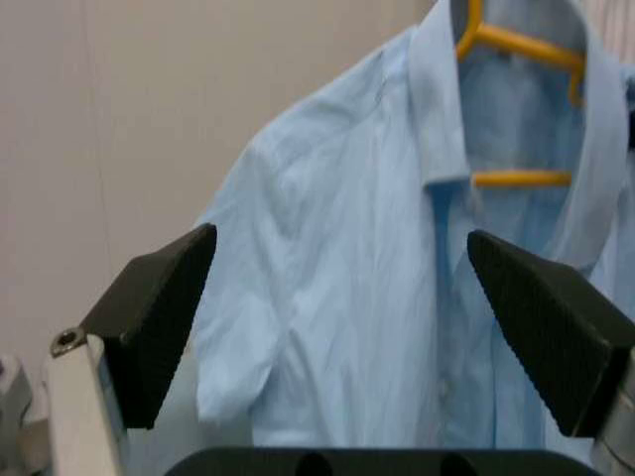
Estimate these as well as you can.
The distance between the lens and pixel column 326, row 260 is 26.7cm.
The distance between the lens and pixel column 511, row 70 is 25.3cm.
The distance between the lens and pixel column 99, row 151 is 58.3cm.
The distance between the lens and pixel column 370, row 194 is 26.0cm.
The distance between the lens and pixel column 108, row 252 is 60.4cm.
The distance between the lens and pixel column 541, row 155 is 26.2cm.
